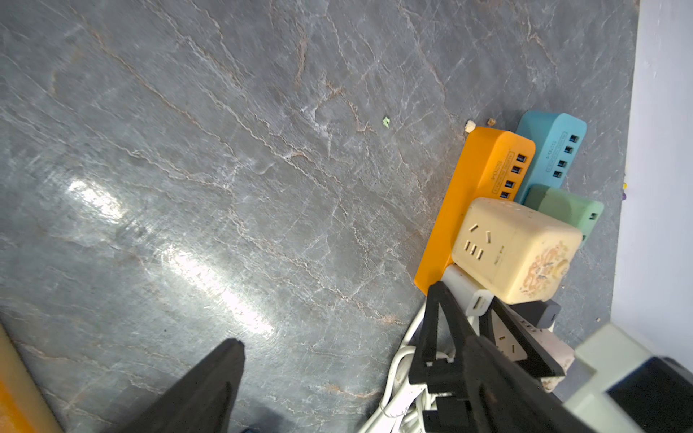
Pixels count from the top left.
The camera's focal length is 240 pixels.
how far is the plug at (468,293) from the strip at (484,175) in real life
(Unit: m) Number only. 0.091
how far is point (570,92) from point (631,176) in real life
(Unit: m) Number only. 0.205
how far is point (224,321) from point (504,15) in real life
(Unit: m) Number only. 0.321
